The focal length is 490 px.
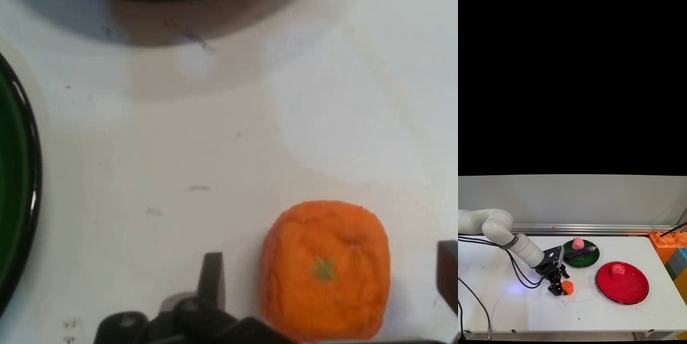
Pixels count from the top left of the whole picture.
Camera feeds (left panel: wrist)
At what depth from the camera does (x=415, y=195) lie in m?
0.236

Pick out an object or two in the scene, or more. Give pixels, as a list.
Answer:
- orange fruit (327, 270)

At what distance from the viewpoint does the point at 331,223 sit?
0.177 meters

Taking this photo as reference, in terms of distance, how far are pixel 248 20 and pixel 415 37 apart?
0.294ft

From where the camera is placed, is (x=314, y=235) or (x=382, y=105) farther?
(x=382, y=105)

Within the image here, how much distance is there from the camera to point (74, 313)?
0.762ft

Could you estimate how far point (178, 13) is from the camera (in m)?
0.274

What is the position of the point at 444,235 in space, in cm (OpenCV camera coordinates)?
(10.1, 3.0, 22.9)

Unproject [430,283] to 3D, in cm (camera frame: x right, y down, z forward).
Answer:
(9.3, 5.1, 22.4)

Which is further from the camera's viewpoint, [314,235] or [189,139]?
[189,139]

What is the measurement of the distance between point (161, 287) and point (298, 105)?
0.114 m

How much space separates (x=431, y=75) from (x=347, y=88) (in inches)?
1.71

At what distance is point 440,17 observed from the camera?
0.262 m

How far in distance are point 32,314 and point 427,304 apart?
0.183 meters

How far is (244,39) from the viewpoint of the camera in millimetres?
266

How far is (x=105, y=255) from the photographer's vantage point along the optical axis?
0.784 ft

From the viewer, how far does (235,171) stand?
0.246m
